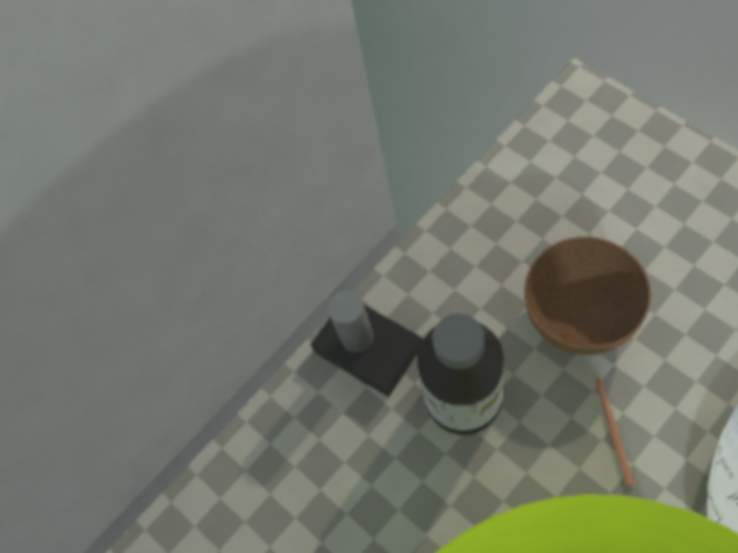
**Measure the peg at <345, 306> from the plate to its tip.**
55 mm.

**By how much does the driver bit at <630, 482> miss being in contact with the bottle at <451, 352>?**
65 mm.

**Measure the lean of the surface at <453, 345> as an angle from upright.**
90°.

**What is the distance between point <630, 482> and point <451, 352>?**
167 mm.

